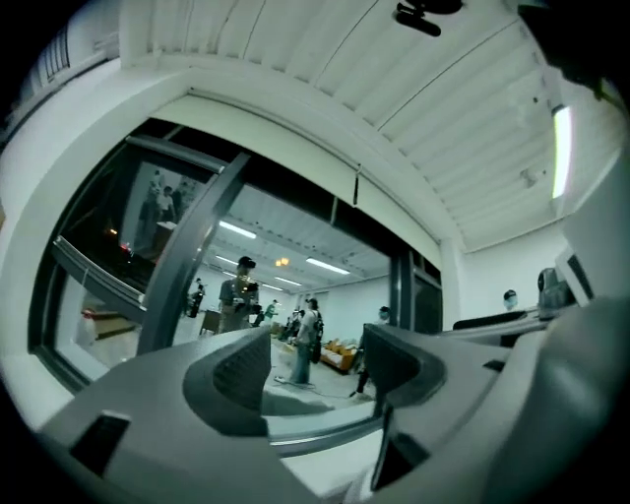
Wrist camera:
Is the spot at (211, 171) less than 2 m out from the lens? True or false?
Answer:
true
How far away from the viewer does the spot at (246, 212) sit?
Answer:
2.75 m
Looking at this photo, what's the depth of the spot at (331, 339)?
Answer:
4.78 m
Which of the spot at (329, 216) and the spot at (314, 329) is the camera farther from?
Answer:
the spot at (314, 329)
Can you measure the spot at (331, 339) to the spot at (314, 329)?
Answer:
2.79 m
